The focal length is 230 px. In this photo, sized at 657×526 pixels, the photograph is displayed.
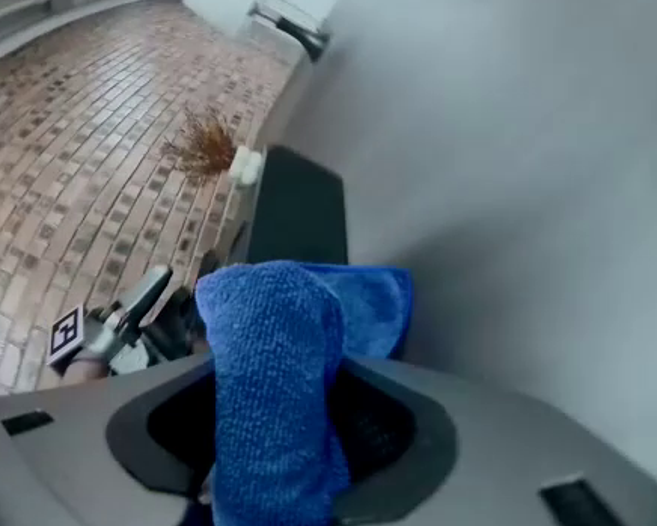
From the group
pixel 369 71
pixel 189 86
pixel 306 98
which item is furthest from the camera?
pixel 189 86

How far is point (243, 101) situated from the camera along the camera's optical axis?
3.608 ft

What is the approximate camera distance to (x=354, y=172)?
217mm

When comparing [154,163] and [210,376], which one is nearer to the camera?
[210,376]

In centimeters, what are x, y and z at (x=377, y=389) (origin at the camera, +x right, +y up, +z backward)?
(1.9, -4.5, -7.8)

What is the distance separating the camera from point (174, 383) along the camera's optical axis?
0.061 metres

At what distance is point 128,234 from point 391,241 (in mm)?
735

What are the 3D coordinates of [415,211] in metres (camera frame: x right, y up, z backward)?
(0.059, 0.034, -0.152)

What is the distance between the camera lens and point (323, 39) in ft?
1.379

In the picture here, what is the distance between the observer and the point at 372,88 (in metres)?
0.221

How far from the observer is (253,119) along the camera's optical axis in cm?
109.3

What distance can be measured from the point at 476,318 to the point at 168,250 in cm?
74.9

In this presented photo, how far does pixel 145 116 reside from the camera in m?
0.652

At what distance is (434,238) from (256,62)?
2.216 metres

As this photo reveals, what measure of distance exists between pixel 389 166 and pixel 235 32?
278.2cm

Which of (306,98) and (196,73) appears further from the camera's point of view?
(196,73)

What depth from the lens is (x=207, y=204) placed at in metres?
0.735

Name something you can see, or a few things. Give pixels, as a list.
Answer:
- cloth (278, 431)
- tray (300, 205)
